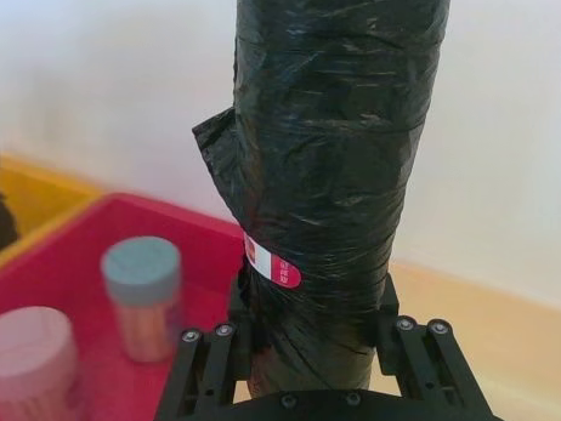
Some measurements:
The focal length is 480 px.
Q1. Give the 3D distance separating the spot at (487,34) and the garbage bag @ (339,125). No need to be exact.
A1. 20 centimetres

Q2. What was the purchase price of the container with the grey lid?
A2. The photo cannot show that.

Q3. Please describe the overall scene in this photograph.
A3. A roll of black plastic, bearing a small red and white label, is held upright between the dark jaws of a gripper. Behind it, out of focus, are a red bin holding lidded containers and part of a yellow bin. The background consists of a pale wall and a light tan surface.

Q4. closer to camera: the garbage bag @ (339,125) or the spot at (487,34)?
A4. the garbage bag @ (339,125)

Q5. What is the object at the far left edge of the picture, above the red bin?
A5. It is part of a yellow bin, seen out of focus.

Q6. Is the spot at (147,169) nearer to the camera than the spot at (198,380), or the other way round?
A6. the spot at (198,380)

